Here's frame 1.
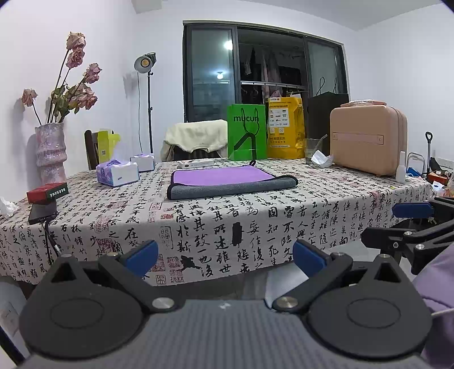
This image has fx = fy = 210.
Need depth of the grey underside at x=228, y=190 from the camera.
approx. 457 millimetres
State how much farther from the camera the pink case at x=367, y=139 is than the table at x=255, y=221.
approx. 222 millimetres
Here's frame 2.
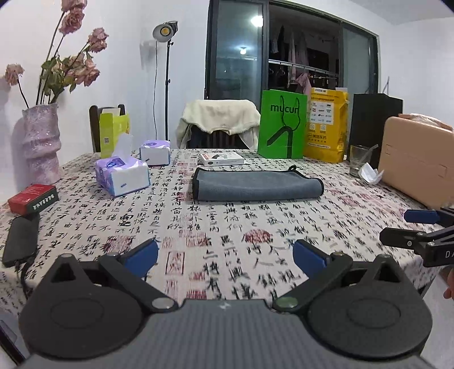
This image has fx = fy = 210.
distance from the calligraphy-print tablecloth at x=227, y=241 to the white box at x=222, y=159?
approx. 412 millimetres
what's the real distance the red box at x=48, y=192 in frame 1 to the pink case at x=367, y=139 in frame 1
approx. 994 millimetres
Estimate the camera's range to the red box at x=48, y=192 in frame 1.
approx. 430 millimetres
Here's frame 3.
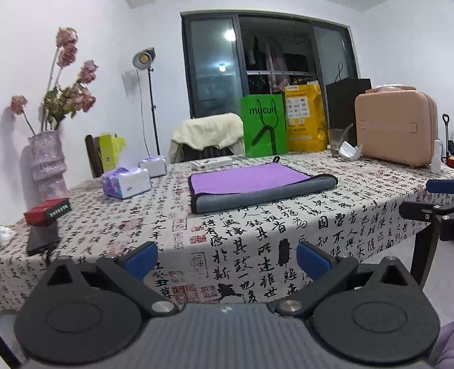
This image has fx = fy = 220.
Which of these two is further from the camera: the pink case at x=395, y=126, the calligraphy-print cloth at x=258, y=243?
the pink case
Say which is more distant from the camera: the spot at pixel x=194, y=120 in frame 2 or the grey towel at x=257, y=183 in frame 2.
the spot at pixel x=194, y=120 in frame 2
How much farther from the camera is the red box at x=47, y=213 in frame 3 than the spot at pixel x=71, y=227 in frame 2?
86 millimetres
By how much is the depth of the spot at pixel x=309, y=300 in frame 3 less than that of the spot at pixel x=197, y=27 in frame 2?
1662 millimetres
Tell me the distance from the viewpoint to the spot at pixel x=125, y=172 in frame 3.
approx. 519 millimetres
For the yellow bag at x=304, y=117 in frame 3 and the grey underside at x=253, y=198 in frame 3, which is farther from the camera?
the yellow bag
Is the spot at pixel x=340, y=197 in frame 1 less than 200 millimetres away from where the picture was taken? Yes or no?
no
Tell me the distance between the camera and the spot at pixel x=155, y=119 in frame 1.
approx. 2110 millimetres
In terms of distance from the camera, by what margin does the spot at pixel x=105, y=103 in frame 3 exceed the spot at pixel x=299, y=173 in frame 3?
approx. 740 millimetres
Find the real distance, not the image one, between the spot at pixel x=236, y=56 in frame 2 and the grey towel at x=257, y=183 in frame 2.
approx. 2116 millimetres
